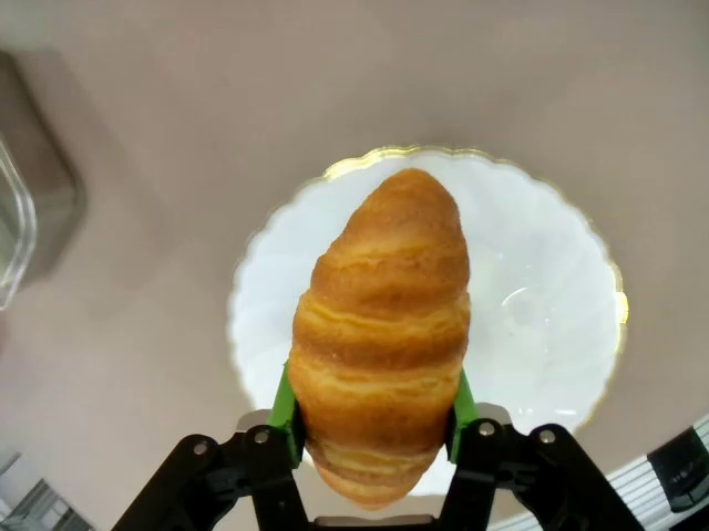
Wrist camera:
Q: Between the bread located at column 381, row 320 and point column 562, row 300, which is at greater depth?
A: point column 562, row 300
